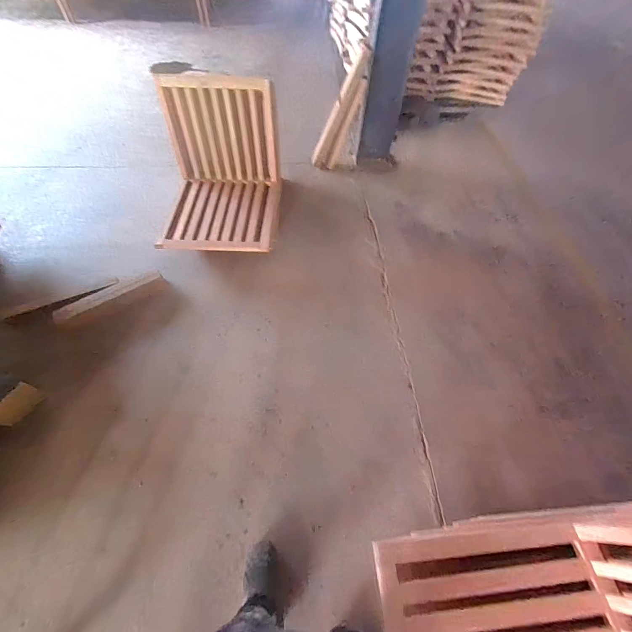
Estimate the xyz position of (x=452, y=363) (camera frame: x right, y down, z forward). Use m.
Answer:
(0.716, 0.251, 1.619)

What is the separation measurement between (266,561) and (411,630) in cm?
54.5

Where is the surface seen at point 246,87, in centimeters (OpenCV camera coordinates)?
(-32.5, -106.7, 143.6)

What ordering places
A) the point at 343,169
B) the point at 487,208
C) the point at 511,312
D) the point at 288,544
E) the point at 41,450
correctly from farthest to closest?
the point at 343,169
the point at 487,208
the point at 511,312
the point at 41,450
the point at 288,544

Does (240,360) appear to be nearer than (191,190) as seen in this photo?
Yes

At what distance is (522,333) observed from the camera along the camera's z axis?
154.1 cm

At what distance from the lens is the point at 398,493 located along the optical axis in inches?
48.36

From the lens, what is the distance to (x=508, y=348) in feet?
5.13

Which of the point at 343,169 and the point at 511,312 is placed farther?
the point at 343,169

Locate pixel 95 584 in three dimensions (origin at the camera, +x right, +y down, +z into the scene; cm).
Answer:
(-75.3, 91.5, 105.0)

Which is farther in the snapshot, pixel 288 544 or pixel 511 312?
pixel 511 312

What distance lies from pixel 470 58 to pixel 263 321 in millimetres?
2280

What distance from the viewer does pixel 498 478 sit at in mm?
1255

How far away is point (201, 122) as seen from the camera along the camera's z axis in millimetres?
1552

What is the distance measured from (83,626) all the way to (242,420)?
30.29 inches

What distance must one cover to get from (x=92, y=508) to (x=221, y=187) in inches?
63.44

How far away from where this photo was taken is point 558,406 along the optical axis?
4.584 feet

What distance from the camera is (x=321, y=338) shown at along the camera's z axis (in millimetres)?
1624

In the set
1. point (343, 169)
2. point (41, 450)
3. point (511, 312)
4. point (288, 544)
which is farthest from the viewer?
point (343, 169)

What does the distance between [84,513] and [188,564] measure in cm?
45.6

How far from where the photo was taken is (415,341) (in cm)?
159.5

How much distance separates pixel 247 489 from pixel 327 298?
0.99m

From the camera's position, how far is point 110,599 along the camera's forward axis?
1031 mm
